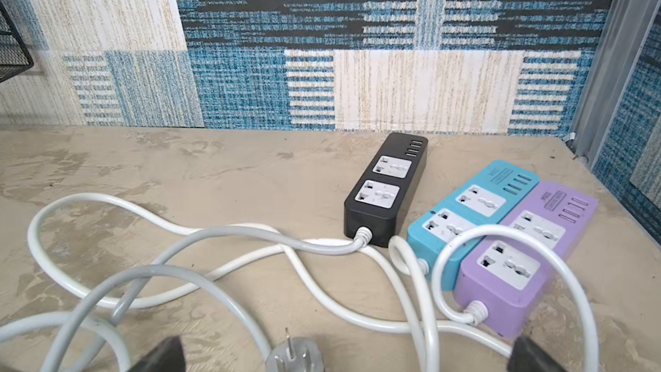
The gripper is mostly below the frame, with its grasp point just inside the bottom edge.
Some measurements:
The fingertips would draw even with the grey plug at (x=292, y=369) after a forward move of 6 centimetres.
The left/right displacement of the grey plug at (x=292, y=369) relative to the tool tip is 3 centimetres to the left.
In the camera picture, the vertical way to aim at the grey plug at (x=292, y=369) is down.
